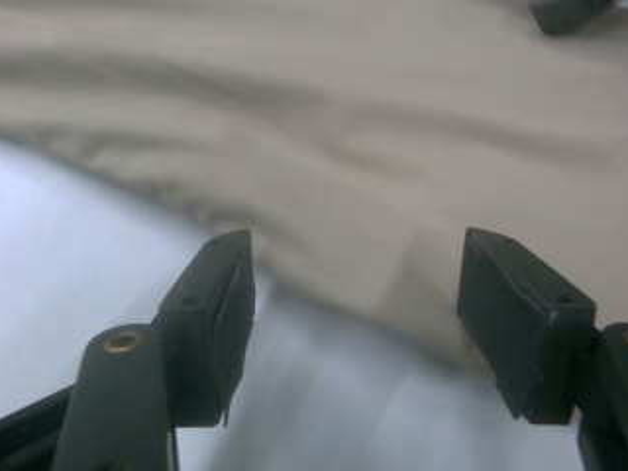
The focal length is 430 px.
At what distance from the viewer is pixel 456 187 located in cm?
15.7

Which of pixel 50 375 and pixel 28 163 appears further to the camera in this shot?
pixel 28 163

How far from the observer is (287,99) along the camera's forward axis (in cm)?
16.7

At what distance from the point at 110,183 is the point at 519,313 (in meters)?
0.150

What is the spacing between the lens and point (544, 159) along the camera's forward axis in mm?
161

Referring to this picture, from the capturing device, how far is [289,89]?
0.167m

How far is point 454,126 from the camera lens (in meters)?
0.166

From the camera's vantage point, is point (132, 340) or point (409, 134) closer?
point (132, 340)

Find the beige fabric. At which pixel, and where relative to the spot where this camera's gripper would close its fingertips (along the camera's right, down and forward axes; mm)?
[391, 148], offset (19, -40, 52)

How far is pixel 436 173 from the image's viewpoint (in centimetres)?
16.1

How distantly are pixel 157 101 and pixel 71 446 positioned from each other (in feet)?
0.482

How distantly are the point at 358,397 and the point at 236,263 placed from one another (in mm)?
63

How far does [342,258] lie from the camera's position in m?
0.140

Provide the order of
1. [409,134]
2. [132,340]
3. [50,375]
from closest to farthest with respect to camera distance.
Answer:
[132,340] < [50,375] < [409,134]

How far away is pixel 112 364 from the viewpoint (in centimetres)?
6.1

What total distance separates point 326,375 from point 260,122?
0.326 ft

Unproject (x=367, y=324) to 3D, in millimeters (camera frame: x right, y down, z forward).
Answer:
(17, 28, 134)

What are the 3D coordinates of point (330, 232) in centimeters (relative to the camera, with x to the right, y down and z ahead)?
(0.6, -0.1, 14.7)
